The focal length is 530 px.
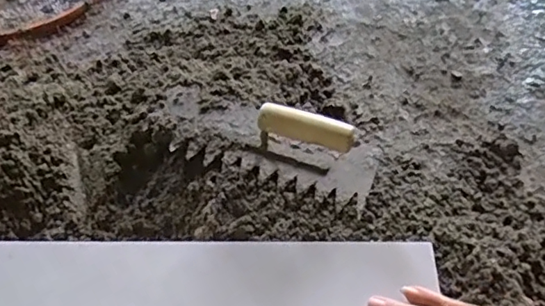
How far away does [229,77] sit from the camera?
718mm

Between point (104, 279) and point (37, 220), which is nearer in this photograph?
point (104, 279)

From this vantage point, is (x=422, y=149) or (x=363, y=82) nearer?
(x=422, y=149)

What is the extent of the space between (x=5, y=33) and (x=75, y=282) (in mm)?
536

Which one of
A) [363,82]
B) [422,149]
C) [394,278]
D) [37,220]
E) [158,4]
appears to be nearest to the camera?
[394,278]

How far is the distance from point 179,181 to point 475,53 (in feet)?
1.653

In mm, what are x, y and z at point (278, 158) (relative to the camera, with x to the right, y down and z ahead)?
(7, 6, 626)

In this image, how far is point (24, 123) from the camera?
694 millimetres

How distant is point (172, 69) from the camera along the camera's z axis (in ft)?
2.559

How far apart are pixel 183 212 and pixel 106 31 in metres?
0.416

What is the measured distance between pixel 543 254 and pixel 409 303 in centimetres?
20.3

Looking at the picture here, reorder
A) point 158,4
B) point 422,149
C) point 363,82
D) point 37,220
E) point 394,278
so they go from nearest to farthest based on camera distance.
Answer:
point 394,278 < point 37,220 < point 422,149 < point 363,82 < point 158,4

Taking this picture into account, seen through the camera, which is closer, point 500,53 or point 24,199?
point 24,199

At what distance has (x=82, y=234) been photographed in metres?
0.638

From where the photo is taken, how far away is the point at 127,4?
918 millimetres

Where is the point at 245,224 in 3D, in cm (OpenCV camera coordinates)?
(-2.9, 7.8, 58.3)

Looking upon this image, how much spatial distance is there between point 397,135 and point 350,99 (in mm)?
92

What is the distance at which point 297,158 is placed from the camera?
2.052 ft

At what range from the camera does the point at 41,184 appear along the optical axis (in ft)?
2.157

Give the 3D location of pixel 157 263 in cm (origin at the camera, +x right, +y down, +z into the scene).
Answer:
(-12.0, 11.5, 55.3)

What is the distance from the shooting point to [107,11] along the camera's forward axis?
2.971ft

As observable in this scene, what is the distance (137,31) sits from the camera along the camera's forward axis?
0.881 m

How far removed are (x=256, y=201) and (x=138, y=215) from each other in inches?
6.00
